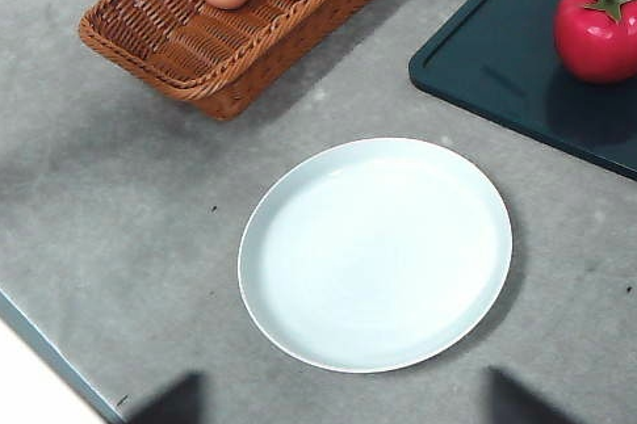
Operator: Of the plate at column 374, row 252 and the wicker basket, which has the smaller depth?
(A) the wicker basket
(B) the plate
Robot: B
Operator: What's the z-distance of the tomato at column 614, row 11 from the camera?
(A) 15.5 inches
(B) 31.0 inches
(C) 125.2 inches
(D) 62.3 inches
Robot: A
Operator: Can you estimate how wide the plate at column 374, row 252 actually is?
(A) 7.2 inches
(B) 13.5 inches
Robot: A
